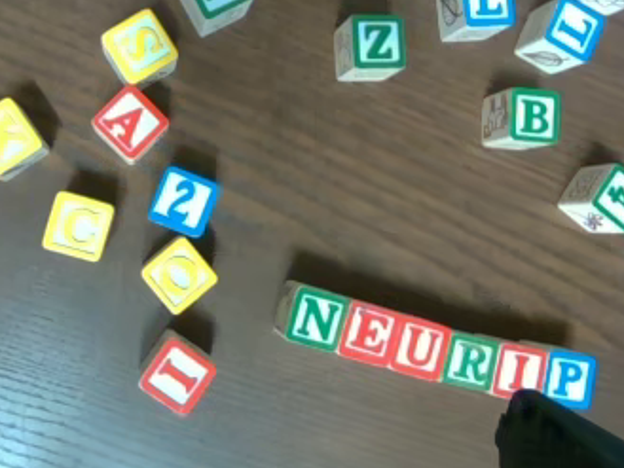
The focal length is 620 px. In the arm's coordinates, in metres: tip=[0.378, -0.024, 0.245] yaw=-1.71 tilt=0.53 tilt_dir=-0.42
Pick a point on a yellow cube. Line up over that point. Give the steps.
Yellow cube: pixel (181, 275)
Spot straight below the gripper: (146, 290)
Offset right in the image ~ 0.017 m
Offset up in the image ~ 0.009 m
Image right, in the arm's axes = (cos(yaw), sin(yaw)) = (cos(-1.71), sin(-1.71)) = (-0.139, -0.990)
Image up, in the arm's axes = (-sin(yaw), cos(yaw)) = (0.990, -0.139)
Move = offset right * image right + offset up * image up = 0.017 * (-0.139, -0.990) + 0.009 * (0.990, -0.139) = (0.007, -0.018) m
Goal = tip + move = (0.378, -0.024) + (0.007, -0.018) = (0.385, -0.042) m
Length of the move = sqrt(0.007**2 + (-0.018)**2) = 0.019 m
Lined up before moving (within 0.02 m)? 0.019 < 0.02, so yes
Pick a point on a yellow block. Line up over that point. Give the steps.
Yellow block: pixel (84, 216)
Spot straight below the gripper: (146, 290)
Offset right in the image ~ -0.033 m
Offset up in the image ~ 0.039 m
Image right, in the arm's axes = (cos(yaw), sin(yaw)) = (cos(-1.71), sin(-1.71)) = (-0.139, -0.990)
Image up, in the arm's axes = (-sin(yaw), cos(yaw)) = (0.990, -0.139)
Move = offset right * image right + offset up * image up = -0.033 * (-0.139, -0.990) + 0.039 * (0.990, -0.139) = (0.043, 0.027) m
Goal = tip + move = (0.378, -0.024) + (0.043, 0.027) = (0.421, 0.003) m
Length of the move = sqrt(0.043**2 + 0.027**2) = 0.051 m
Lined up before moving (within 0.02 m)? 0.051 >= 0.02, so no
